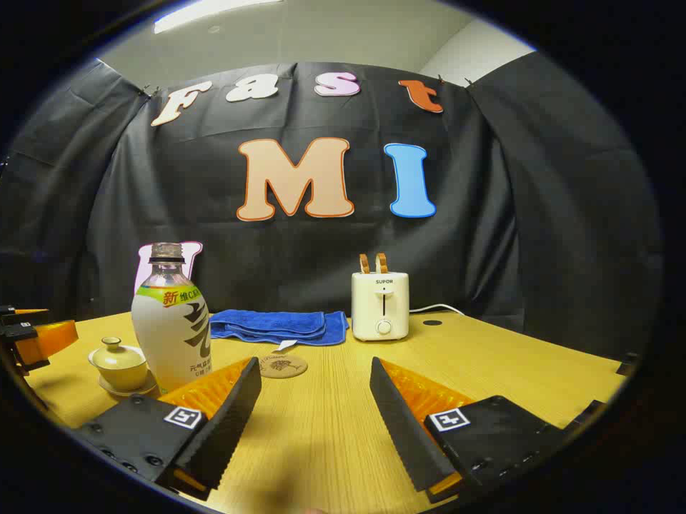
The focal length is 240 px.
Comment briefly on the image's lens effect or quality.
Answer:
Fisheye view with dark corners
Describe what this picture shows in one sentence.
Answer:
A wide-angle view past black and orange gripper jaws shows a wooden table with a white bottle, a lidded teacup, a folded blue towel and a white toaster, in front of a black curtain decorated with colourful letters.
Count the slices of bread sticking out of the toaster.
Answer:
Two
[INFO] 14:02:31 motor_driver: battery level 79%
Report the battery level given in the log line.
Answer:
79%
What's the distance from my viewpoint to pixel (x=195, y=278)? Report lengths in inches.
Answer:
26.7 inches
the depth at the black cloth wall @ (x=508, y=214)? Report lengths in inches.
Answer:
26.5 inches
